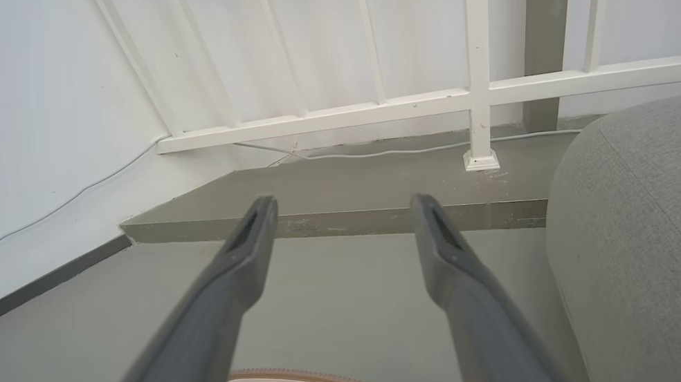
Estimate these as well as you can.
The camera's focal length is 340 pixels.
Prompt: The point at column 533, row 188 from the point at column 242, row 27, distance in centimetres?
Response: 85.7cm

Prompt: The point at column 283, row 296 is it farther from camera than the point at column 242, row 27? True or false?
Response: False

Prompt: Am I right that the point at column 479, row 318 is closer to the camera than the point at column 334, row 70, or not? True or false?
Response: True

Prompt: Find the distance between the point at column 104, row 197 and the camera. (in centimetres)
Response: 93.1cm

Prompt: I want to know how far the point at column 608, row 230 is from the camera. (in centimetres)
Response: 32.2cm

